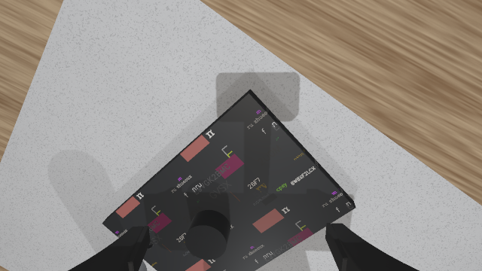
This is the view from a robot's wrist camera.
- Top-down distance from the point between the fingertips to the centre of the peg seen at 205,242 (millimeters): 83
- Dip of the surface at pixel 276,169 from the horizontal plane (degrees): 0
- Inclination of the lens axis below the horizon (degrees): 67
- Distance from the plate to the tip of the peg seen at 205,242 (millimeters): 21
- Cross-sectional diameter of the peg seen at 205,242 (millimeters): 35
